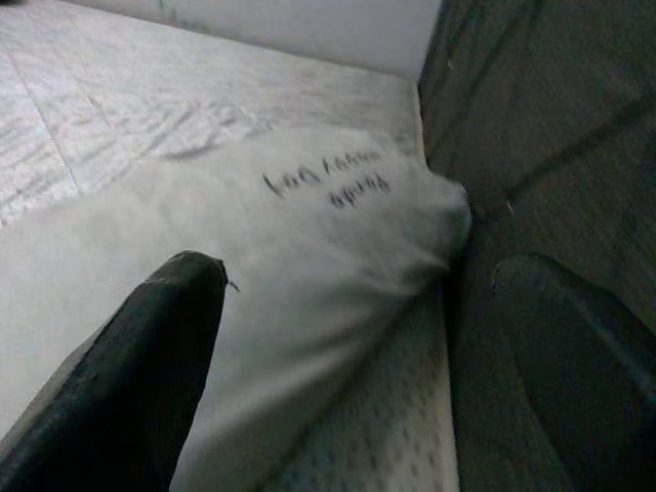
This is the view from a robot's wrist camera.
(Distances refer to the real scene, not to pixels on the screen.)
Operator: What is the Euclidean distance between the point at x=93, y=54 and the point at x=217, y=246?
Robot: 0.962 m
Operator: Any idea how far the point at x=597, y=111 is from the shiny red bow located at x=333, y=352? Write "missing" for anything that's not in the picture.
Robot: missing
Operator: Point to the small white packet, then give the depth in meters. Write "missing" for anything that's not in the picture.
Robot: missing
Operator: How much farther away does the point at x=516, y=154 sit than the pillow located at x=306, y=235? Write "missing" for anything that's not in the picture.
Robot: 0.060 m
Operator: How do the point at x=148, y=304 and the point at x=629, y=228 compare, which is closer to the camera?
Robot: the point at x=148, y=304
